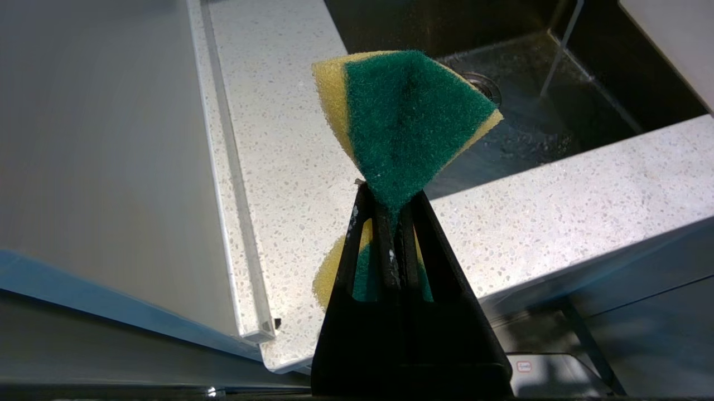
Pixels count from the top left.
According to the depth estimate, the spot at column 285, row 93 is 428 mm from the camera.
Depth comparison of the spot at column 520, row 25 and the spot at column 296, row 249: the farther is the spot at column 520, row 25.
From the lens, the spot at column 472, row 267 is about 312 mm away.
